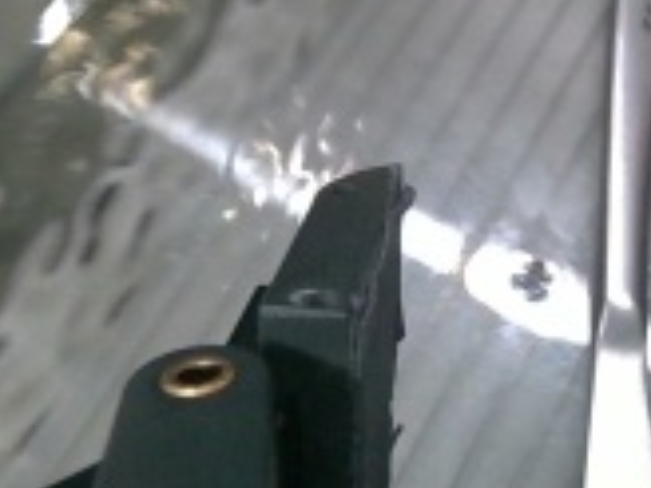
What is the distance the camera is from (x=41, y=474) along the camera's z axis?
188mm

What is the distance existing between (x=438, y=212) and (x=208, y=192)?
0.172ft

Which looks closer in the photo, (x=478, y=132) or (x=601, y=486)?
(x=601, y=486)

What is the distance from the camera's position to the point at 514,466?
0.172 m

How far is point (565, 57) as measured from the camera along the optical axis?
0.199m

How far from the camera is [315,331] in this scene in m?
0.073

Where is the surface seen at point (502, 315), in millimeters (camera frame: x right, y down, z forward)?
(38, 15, 182)

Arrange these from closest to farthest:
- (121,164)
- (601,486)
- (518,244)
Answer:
(601,486)
(518,244)
(121,164)

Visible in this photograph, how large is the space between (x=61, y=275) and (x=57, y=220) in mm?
13

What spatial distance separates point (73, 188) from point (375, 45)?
7.8cm

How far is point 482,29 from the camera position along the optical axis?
205mm

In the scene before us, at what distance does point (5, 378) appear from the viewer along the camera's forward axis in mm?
196

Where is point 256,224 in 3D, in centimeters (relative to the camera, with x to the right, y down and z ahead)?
(-1.5, -0.5, 19.8)

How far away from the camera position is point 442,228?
7.50 inches

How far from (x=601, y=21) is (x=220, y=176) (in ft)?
0.324

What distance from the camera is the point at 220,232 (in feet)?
0.651

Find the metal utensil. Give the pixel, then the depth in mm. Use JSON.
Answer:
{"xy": [641, 93], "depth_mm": 189}
